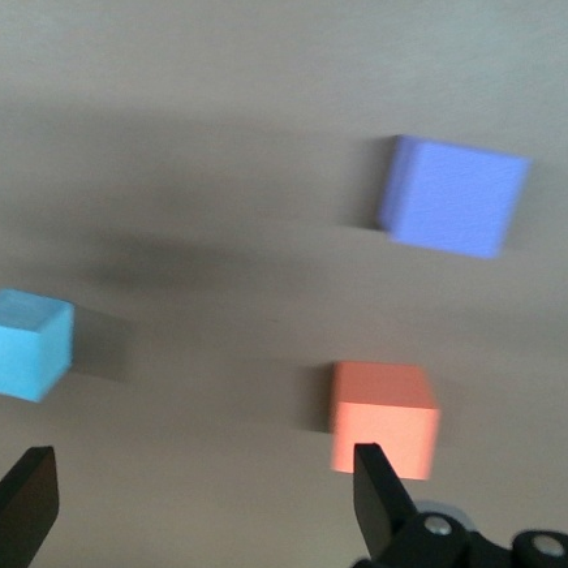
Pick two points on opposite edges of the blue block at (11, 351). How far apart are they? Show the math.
Actual size ≈ 8.1 cm
Opposite edges: (3, 393), (24, 292)
Size in pixels = sqrt((24 - 3)^2 + (393 - 292)^2) = 103 px
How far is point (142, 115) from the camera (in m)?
0.356
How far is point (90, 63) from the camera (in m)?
0.348
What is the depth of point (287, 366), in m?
0.409
